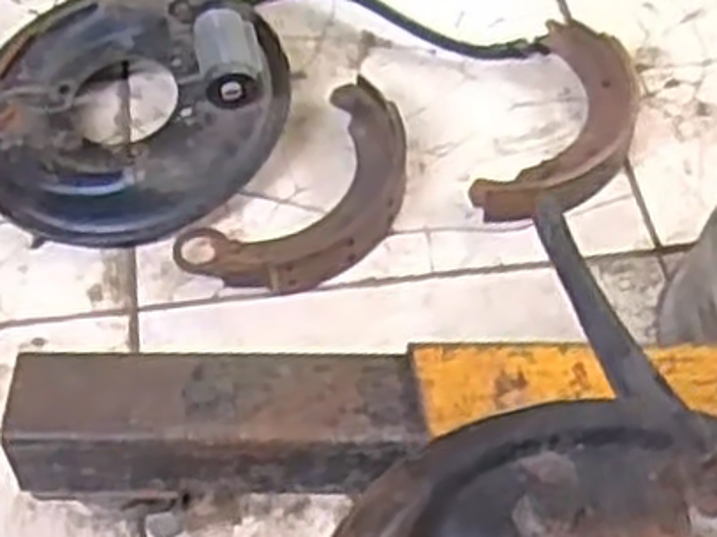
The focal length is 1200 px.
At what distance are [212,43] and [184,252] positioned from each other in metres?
0.171

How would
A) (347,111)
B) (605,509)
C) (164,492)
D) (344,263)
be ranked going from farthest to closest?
(347,111) → (344,263) → (164,492) → (605,509)

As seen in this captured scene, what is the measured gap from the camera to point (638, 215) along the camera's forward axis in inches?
37.21

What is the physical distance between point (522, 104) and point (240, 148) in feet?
0.805

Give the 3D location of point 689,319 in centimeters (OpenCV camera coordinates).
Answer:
(23.0, 3.6, 85.6)

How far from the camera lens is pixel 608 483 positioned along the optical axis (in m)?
0.478

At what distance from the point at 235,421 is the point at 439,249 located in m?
0.325

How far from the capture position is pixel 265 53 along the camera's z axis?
3.187ft

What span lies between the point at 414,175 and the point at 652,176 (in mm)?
187

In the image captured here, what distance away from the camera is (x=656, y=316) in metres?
0.895

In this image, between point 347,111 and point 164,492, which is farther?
point 347,111

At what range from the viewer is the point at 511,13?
1081mm

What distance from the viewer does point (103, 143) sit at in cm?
98.2

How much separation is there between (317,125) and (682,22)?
34.6 cm

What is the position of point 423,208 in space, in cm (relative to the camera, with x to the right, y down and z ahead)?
(5.1, -4.7, 95.2)

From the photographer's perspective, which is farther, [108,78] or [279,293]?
[108,78]

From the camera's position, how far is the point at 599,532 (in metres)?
0.464

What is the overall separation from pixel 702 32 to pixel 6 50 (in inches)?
23.80

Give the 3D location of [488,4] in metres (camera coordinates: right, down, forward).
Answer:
(0.116, -0.237, 1.093)

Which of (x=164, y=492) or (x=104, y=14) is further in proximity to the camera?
(x=104, y=14)

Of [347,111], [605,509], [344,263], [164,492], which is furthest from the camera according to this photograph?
[347,111]

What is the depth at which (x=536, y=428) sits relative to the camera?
1.582 ft

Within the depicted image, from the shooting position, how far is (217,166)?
92.9cm
